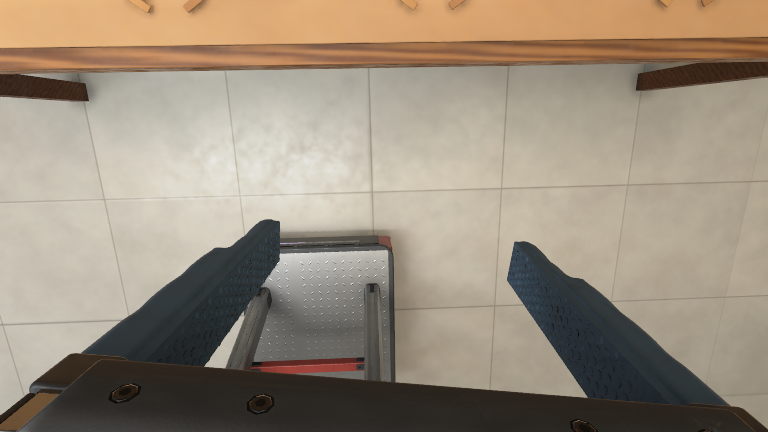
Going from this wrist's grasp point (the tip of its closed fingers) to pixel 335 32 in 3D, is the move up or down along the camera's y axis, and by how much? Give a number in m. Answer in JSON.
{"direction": "up", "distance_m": 0.305}

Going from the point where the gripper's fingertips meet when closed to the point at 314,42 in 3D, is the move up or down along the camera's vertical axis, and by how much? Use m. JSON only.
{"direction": "up", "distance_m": 0.291}

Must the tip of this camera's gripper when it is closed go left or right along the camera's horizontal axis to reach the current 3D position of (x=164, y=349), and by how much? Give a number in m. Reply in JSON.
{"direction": "left", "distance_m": 0.064}

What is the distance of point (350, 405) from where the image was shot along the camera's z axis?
0.068m

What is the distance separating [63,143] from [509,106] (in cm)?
161.8

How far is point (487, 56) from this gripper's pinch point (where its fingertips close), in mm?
511

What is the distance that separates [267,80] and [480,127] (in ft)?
2.578

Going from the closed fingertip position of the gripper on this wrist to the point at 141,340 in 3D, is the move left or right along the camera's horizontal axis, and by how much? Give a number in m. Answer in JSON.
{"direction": "left", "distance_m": 0.069}

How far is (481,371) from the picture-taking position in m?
1.638

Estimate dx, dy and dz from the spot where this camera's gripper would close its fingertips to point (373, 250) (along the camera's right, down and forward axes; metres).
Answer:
(-0.043, 0.099, 1.072)

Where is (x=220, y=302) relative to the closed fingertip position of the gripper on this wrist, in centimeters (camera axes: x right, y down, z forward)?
(-6.4, 1.1, -7.6)

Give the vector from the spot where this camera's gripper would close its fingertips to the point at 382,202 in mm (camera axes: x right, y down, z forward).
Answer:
(-12, -72, 1227)

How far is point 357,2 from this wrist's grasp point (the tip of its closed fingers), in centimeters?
50.4

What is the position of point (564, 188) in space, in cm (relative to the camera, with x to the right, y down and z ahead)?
(70.4, -10.7, 144.9)

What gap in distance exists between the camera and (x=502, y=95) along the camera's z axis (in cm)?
135.4

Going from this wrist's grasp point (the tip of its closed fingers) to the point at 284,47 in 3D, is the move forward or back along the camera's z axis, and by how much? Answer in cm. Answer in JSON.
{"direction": "forward", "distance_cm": 38.1}

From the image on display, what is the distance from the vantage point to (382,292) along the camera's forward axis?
1.319m

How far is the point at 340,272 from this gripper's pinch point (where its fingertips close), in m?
1.112

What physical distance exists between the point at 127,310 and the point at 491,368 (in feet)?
5.061

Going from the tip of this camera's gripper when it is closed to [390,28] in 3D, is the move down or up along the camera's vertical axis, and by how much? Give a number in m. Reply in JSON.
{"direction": "up", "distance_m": 0.312}
